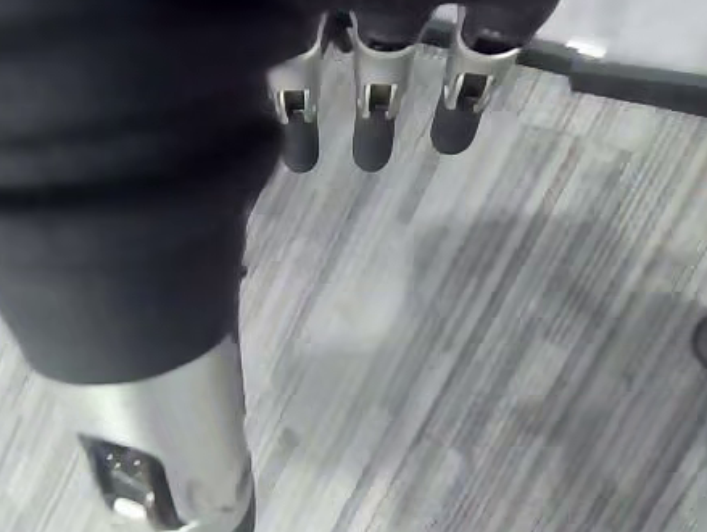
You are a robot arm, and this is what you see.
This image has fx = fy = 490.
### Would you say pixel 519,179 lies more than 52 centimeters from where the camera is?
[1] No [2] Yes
2

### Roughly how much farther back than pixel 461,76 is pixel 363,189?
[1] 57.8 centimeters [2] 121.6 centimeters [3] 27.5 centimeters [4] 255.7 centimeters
1

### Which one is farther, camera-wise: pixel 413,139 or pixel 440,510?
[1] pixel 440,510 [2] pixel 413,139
2

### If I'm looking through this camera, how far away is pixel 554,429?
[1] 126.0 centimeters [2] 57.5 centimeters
2

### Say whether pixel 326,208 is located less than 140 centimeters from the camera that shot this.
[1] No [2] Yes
2

